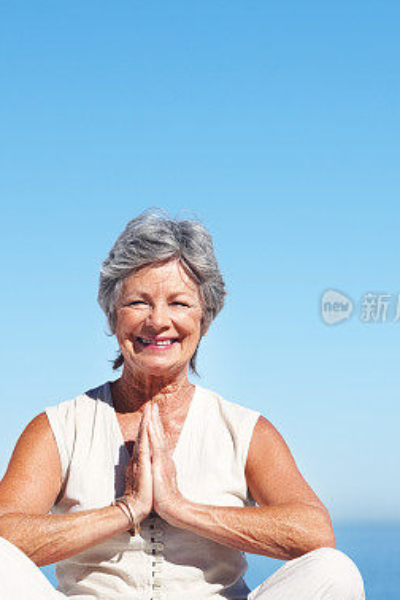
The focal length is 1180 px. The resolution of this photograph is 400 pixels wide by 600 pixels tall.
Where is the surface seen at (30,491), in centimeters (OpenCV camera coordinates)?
(-54, 61, 375)

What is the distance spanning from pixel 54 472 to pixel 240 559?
2.21 feet

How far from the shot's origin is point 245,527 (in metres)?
3.60

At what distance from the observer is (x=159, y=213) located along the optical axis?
13.2ft

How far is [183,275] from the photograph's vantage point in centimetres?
390

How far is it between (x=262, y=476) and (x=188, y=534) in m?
0.31

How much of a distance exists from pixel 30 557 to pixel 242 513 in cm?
66

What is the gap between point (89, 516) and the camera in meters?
3.58

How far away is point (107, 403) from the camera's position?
158 inches

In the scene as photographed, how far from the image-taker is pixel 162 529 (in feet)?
12.4

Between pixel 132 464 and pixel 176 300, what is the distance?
1.87 feet

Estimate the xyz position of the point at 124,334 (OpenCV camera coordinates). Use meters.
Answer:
(-0.25, 0.11, 3.90)

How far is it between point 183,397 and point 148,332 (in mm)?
299

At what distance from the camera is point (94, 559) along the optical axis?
3804 mm

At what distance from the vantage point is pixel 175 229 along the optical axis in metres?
3.94

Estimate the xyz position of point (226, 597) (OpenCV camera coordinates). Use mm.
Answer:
(84, 967, 3840)

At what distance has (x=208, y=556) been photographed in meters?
3.80

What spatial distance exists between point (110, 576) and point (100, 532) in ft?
0.93
